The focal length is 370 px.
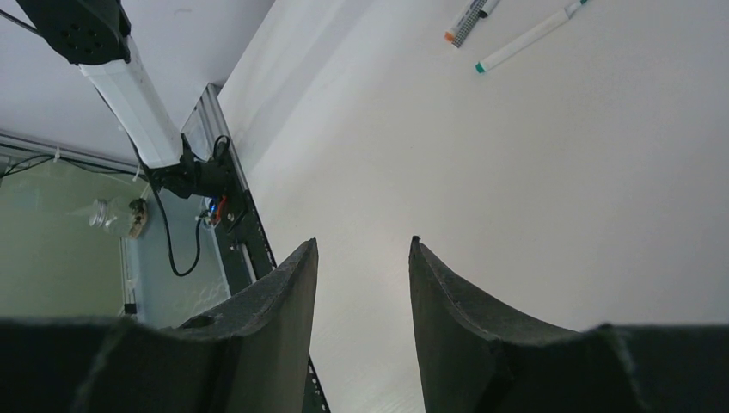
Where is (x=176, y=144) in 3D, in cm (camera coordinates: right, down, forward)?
(-29.5, -9.7, 57.0)

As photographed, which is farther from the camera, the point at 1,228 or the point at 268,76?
the point at 1,228

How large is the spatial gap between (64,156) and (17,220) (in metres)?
0.251

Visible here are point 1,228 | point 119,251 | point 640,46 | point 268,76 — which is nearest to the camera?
point 640,46

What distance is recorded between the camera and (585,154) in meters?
0.313

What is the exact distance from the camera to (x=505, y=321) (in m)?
0.075

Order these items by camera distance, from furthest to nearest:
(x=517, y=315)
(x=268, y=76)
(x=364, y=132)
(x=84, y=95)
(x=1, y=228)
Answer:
(x=1, y=228)
(x=84, y=95)
(x=268, y=76)
(x=364, y=132)
(x=517, y=315)

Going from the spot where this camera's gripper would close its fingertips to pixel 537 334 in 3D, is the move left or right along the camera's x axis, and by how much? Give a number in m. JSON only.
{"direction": "right", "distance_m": 0.031}

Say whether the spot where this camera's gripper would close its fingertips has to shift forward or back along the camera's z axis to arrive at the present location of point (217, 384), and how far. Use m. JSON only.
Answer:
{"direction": "back", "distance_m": 0.096}

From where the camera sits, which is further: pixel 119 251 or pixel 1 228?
pixel 119 251

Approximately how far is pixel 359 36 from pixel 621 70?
351 mm

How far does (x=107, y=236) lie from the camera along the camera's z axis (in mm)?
1063

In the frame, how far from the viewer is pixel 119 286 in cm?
113.6

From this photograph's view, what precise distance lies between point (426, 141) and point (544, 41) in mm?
151

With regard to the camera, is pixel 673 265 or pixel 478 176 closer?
pixel 673 265

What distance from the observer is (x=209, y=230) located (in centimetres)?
72.6

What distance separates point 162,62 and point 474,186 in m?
0.753

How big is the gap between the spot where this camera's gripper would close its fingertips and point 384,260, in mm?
289

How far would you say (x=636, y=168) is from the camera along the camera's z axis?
28.7 cm

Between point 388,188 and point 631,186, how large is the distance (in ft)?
0.802

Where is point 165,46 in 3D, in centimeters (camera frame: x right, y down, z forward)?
(-42.6, -33.8, 77.4)

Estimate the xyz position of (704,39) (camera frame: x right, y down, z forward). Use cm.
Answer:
(25.1, -12.5, 27.5)

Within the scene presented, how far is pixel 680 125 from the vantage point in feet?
0.899

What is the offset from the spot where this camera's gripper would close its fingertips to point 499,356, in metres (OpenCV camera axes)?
(0.019, 0.003, -0.099)

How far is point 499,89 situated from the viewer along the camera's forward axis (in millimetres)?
377

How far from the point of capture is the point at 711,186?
0.256 meters

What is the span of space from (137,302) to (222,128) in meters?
0.493
